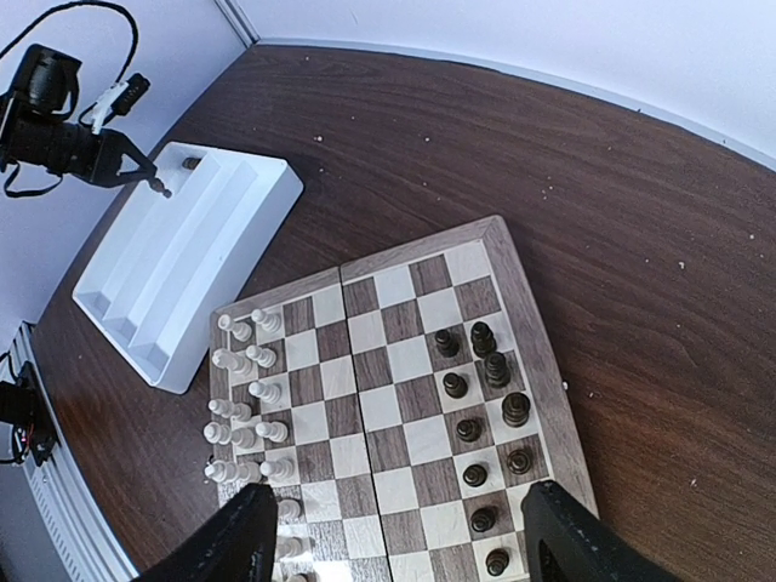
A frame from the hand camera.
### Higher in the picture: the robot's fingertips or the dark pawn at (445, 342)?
the dark pawn at (445, 342)

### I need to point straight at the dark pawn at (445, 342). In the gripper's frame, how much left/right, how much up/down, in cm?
3.3 centimeters right and 6.1 centimeters down

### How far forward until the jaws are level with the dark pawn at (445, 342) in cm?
approx. 18.1 centimeters

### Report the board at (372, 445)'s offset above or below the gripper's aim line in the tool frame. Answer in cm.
12.8 centimeters down

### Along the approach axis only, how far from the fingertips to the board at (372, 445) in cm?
approx. 14.8 centimeters

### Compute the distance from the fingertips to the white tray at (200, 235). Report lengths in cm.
approx. 42.3 centimeters

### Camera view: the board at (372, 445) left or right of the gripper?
left

